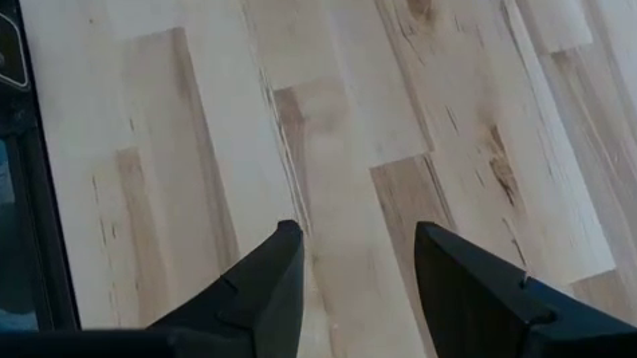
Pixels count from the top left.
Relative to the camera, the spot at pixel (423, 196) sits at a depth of 10.5 inches.
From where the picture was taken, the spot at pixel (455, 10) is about 11.3 inches away.
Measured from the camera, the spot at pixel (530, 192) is 10.7 inches away.
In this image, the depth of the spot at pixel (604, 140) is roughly 11.0 inches.
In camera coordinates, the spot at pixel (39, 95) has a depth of 10.4 inches.
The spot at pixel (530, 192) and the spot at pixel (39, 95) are 12.2 inches apart.
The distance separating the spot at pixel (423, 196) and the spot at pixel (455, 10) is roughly 5.1 inches.
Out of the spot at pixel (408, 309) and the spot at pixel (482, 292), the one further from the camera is the spot at pixel (408, 309).
